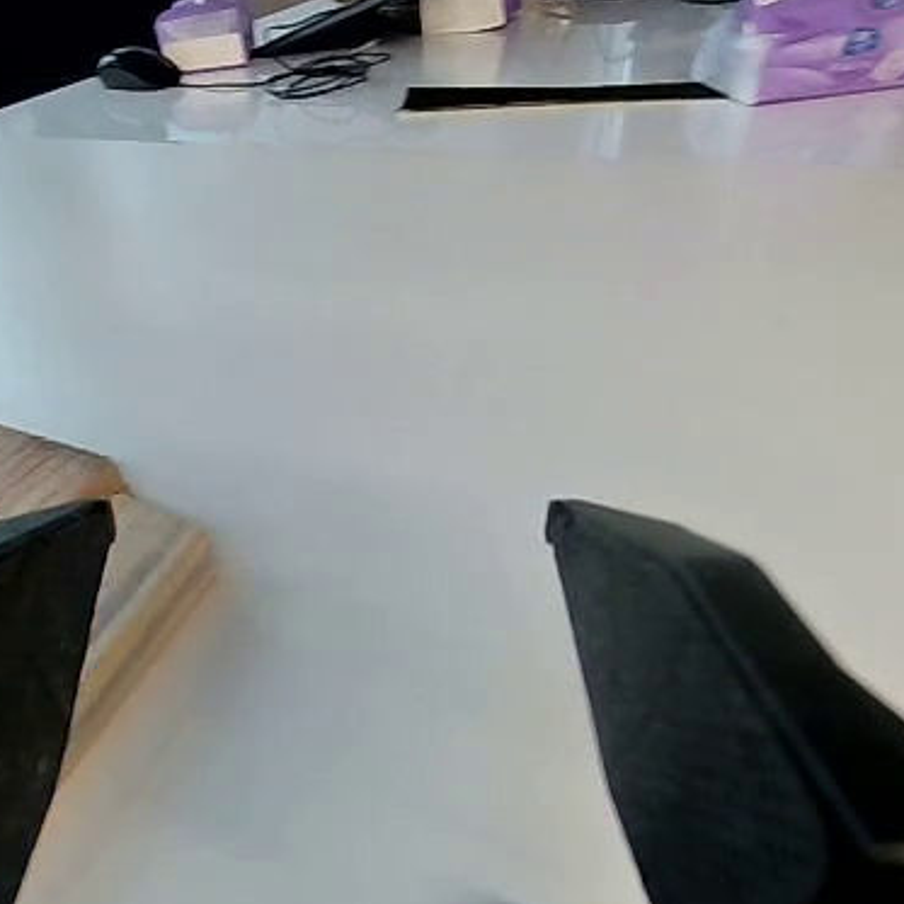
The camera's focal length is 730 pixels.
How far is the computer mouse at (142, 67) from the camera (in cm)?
82.1
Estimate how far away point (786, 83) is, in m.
0.513
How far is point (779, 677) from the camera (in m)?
0.061
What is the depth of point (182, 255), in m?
0.415
